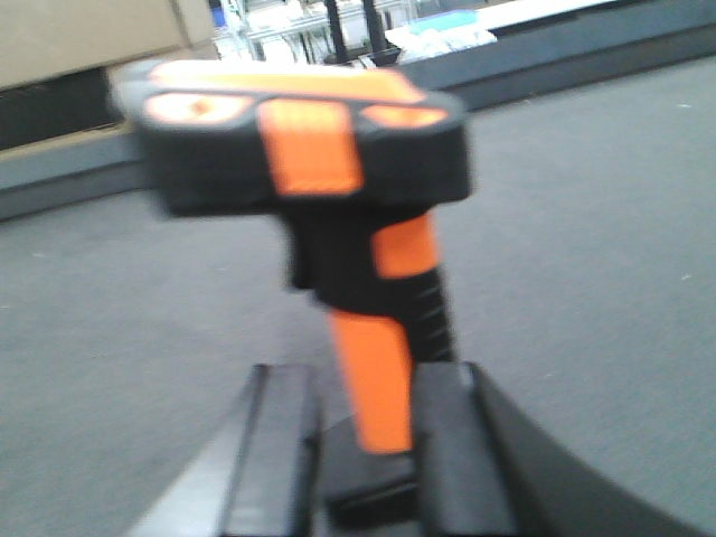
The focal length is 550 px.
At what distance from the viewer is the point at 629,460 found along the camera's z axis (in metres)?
0.230

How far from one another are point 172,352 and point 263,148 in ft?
0.858

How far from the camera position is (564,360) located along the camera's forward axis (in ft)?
0.946

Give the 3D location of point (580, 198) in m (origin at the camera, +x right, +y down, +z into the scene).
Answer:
(0.179, -0.046, 0.452)

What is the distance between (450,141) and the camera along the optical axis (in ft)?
0.531

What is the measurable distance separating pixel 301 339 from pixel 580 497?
295 millimetres

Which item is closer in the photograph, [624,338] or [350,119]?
[350,119]

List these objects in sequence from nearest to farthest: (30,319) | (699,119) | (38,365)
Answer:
(38,365) < (30,319) < (699,119)

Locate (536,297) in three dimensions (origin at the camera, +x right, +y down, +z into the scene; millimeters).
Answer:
(109, 26, 344)

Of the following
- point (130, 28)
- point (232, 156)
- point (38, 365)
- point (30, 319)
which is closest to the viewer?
point (232, 156)

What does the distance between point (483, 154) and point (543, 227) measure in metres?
0.191

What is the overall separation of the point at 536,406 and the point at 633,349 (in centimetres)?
6.5

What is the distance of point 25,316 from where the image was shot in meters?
0.476

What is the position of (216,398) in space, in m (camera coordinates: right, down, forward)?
(-0.083, 0.083, 0.321)

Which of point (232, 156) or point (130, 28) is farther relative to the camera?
point (130, 28)

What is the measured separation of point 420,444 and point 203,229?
51.5 cm

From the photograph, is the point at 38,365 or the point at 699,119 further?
the point at 699,119

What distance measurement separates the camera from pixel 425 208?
180 mm

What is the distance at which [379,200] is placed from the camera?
0.164 m

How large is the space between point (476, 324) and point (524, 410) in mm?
75

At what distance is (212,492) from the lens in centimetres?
7.4

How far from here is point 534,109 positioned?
0.701m

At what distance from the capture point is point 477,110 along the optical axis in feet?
2.455
